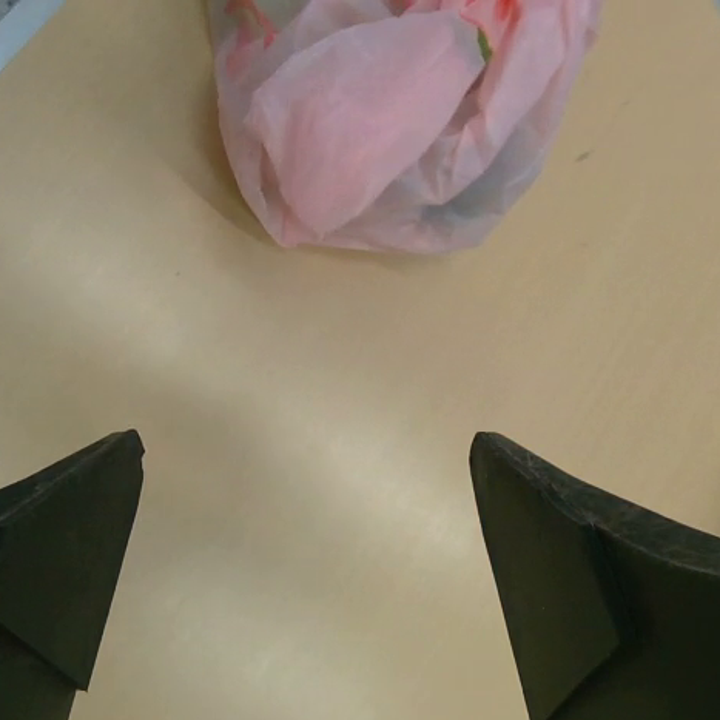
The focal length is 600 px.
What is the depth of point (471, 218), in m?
0.278
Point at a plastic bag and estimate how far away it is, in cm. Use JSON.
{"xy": [395, 130], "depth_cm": 21.1}
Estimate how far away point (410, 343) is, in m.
0.332
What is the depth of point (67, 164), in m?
0.268
